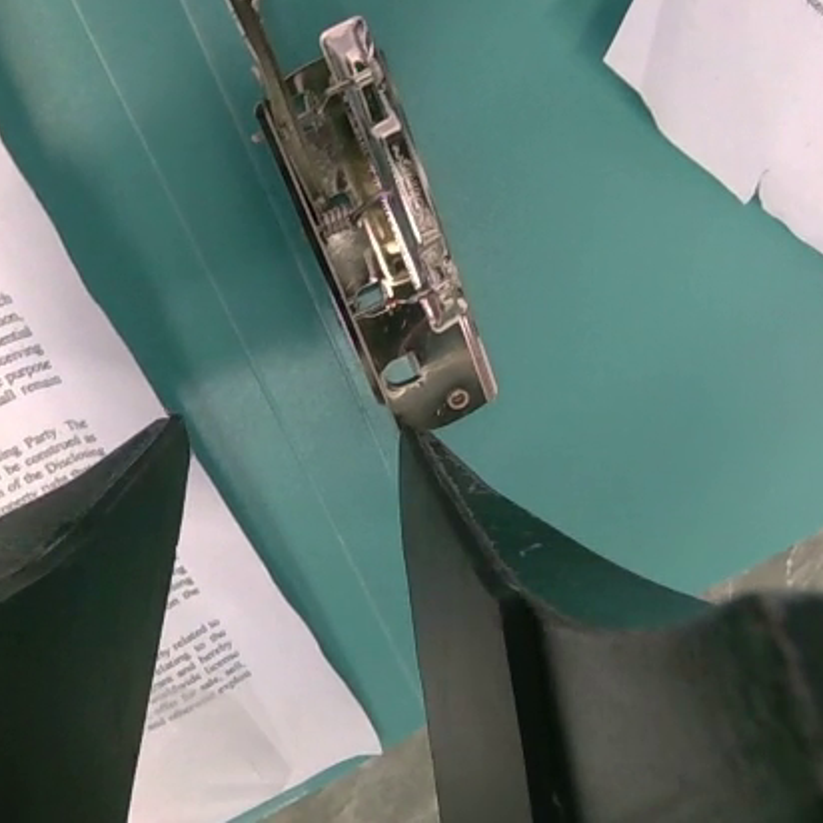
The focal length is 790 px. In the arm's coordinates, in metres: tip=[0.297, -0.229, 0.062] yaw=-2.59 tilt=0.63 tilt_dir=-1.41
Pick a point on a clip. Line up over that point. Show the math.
Clip: at (330, 118)
Where the gripper would land: (247, 362)
Gap right in the picture ≈ 0.017 m
Gap up in the picture ≈ 0.059 m
Picture right, in the arm's axes = (cos(yaw), sin(yaw)) = (cos(-2.59), sin(-2.59)) = (-0.852, -0.524)
Picture up, in the arm's axes = (-sin(yaw), cos(yaw)) = (0.524, -0.852)
Move = gap right × picture right + gap up × picture up = 0.017 × (-0.852, -0.524) + 0.059 × (0.524, -0.852) = (0.016, -0.059) m
Target = tip + move = (0.297, -0.229) + (0.016, -0.059) = (0.313, -0.288) m
Distance to move = √(0.016² + (-0.059)²) = 0.061 m
Lined up to begin with (within 0.02 m)? 0.061 ≥ 0.02, so no
